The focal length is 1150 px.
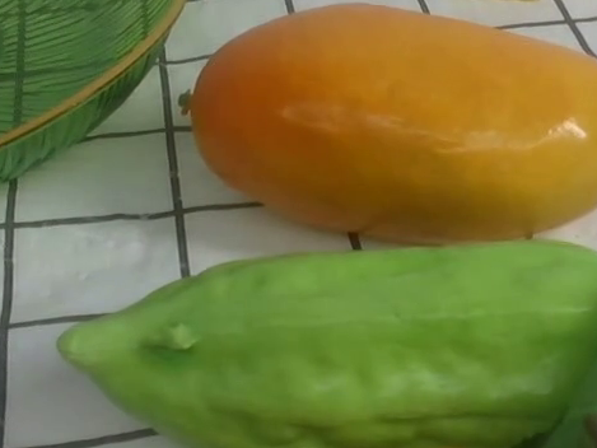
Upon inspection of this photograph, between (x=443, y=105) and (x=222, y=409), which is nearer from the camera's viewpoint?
(x=222, y=409)

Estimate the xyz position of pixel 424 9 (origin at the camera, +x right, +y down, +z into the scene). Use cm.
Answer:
(4.7, -8.0, 42.9)

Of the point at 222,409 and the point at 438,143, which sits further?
the point at 438,143

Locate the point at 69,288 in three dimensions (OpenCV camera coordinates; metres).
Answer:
(-0.064, 0.018, 0.322)

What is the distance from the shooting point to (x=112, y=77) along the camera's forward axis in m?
0.331

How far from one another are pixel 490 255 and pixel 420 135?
0.181 feet

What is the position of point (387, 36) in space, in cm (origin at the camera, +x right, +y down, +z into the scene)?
(2.5, -5.2, 32.1)

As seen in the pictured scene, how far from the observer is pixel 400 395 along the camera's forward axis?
243mm

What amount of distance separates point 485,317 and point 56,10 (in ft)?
0.807

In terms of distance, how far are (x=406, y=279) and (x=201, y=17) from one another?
0.683ft

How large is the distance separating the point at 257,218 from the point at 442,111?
0.070 m

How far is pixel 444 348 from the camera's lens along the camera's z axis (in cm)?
24.3

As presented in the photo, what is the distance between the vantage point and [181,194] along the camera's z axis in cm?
35.2

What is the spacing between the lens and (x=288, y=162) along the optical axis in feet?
1.024

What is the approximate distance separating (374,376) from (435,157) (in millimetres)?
78

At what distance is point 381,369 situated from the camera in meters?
0.243

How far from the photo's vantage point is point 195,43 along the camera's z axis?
1.366 feet

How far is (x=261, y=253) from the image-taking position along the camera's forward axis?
33.1 centimetres

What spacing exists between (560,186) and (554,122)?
0.056 feet

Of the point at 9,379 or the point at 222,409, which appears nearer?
the point at 222,409

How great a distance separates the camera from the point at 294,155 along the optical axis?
1.018 feet
